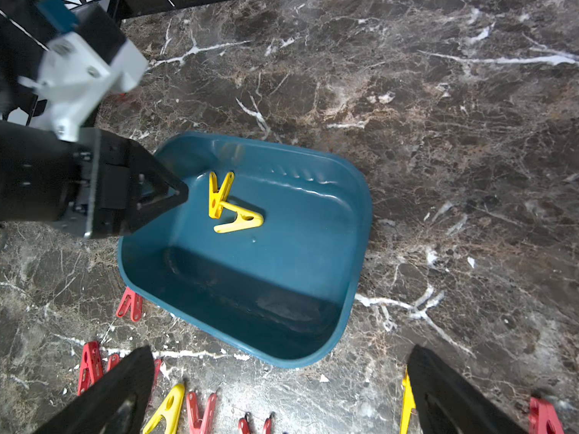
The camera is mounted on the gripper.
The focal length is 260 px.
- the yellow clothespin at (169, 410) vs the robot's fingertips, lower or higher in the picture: lower
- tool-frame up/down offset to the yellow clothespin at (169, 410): 20 cm down
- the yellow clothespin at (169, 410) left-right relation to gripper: left
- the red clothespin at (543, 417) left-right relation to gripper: right
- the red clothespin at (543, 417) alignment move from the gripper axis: 19 cm right, then 11 cm down
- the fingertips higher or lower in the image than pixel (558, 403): higher
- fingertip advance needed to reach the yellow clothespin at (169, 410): 9 cm
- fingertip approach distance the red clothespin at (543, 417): 4 cm
